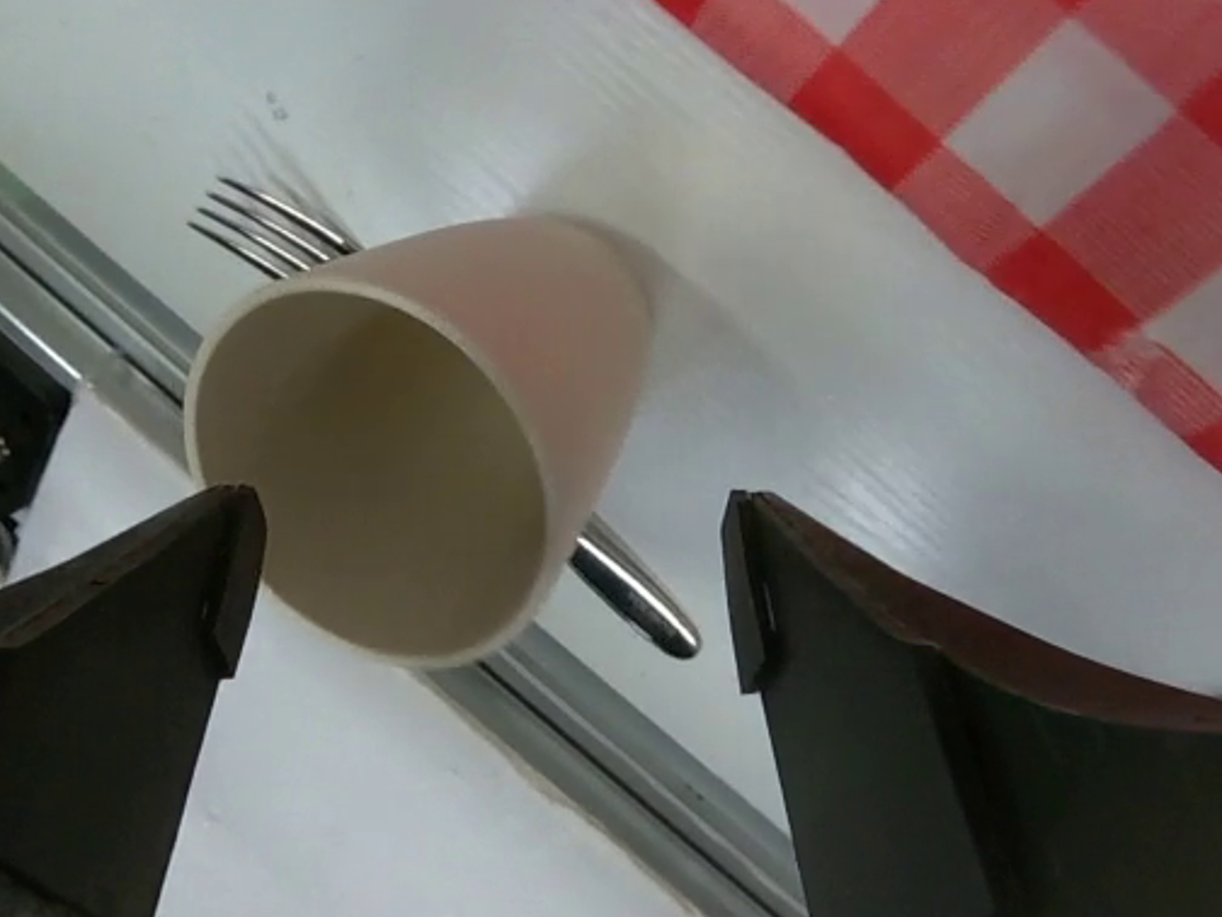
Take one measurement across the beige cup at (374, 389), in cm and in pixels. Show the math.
Real size ≈ 7.4 cm
Edge pixels: (226, 316), (595, 500)
Apparent size = √((595 - 226)² + (500 - 316)²) = 412 px
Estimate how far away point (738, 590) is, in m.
0.15
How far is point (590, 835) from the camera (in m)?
0.32
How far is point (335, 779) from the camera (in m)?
0.36
